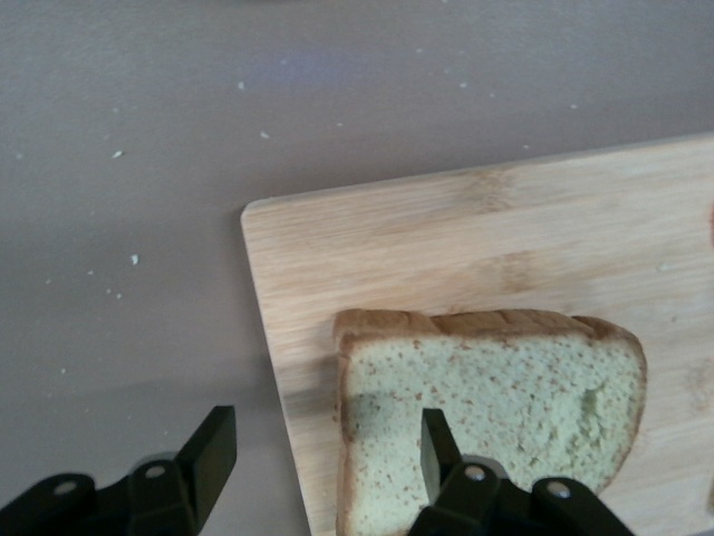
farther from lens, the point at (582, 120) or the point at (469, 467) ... the point at (582, 120)
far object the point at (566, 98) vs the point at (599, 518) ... the point at (566, 98)
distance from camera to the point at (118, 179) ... 163 millimetres
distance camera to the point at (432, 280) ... 181 millimetres
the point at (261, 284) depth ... 170 millimetres
